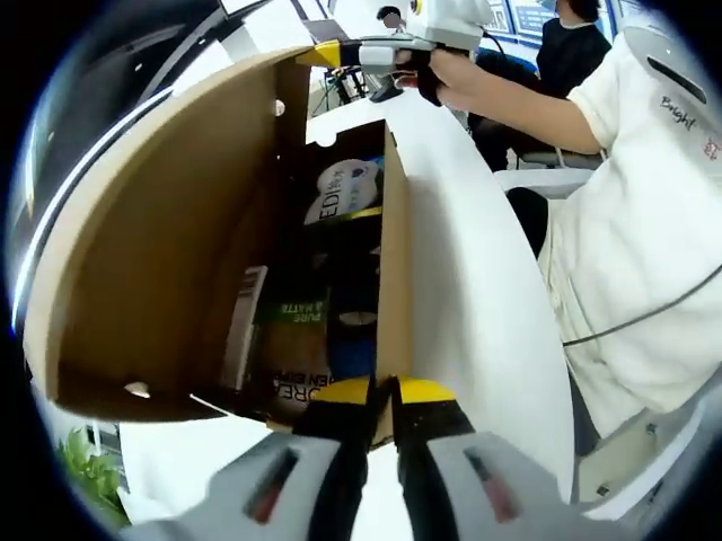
camera proximity pixel x=419, y=272 vs pixel x=317, y=123:
pixel x=419, y=272
pixel x=203, y=163 camera distance:
14.2 cm
3D distance between pixel x=203, y=365 and pixel x=234, y=353:
3.1 cm
